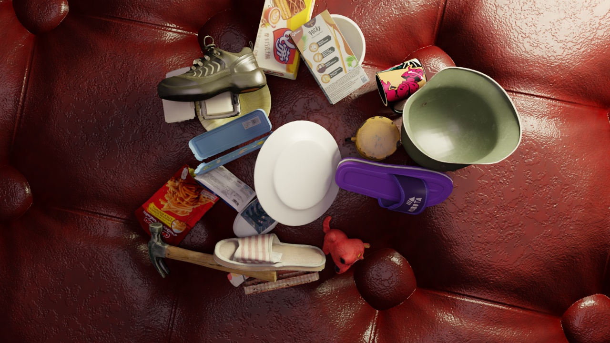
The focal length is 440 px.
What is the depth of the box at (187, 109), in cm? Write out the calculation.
Endpoints: (161, 100), (239, 100)
True size ≈ 18.4 cm
Apparent size = 239 - 161 = 78 px
Depth = focal length × true size / apparent size = 440 × 18.4 / 78 = 103.8 cm
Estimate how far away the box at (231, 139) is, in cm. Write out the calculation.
Endpoints: (195, 157), (270, 123)
True size ≈ 19.2 cm
Apparent size = √((270 - 195)² + (157 - 123)²) = 82 px
Depth = focal length × true size / apparent size = 440 × 19.2 / 82 = 103.0 cm
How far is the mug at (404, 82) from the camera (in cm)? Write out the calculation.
Endpoints: (380, 96), (426, 77)
True size ≈ 11.7 cm
Apparent size = √((426 - 380)² + (96 - 77)²) = 50 px
Depth = focal length × true size / apparent size = 440 × 11.7 / 50 = 103.0 cm
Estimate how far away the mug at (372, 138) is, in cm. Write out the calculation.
Endpoints: (360, 154), (394, 123)
True size ≈ 11.0 cm
Apparent size = √((394 - 360)² + (154 - 123)²) = 46 px
Depth = focal length × true size / apparent size = 440 × 11.0 / 46 = 105.2 cm
